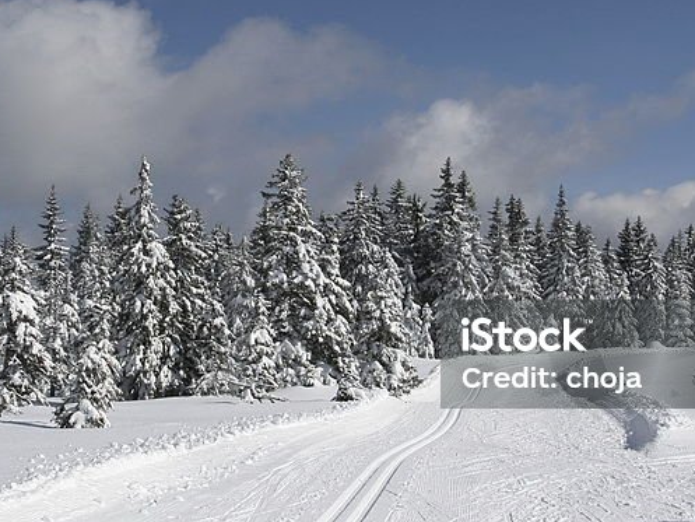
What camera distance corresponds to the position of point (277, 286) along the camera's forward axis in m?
40.9

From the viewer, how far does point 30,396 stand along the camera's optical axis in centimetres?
3410

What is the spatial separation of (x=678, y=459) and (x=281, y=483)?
10.4 metres

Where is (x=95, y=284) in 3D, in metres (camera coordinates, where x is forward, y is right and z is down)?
(54.29, -16.96, 1.60)

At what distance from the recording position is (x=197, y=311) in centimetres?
4147

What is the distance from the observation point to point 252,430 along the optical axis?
2390 cm

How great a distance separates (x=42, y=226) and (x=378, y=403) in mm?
28604

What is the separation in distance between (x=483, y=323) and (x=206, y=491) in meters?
58.2

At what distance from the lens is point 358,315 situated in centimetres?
4474

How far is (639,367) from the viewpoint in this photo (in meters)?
58.6

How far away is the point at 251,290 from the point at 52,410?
1236 cm

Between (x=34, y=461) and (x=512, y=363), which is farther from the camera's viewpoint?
(x=512, y=363)

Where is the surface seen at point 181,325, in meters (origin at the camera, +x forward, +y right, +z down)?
(39.91, -8.18, 3.14)

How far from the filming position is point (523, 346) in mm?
76493

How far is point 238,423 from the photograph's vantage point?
25.9m

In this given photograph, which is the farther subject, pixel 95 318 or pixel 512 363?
pixel 512 363

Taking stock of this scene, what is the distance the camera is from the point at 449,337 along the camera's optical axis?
71830 mm

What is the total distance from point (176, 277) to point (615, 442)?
22323mm

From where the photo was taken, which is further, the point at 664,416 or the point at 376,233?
the point at 376,233

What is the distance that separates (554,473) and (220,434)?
9.05 meters

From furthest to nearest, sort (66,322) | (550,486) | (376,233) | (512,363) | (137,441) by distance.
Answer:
(512,363) > (376,233) > (66,322) > (137,441) > (550,486)

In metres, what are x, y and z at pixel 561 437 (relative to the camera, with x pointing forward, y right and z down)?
(25.74, 6.45, 5.31)

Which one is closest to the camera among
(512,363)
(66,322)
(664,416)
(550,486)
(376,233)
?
(550,486)
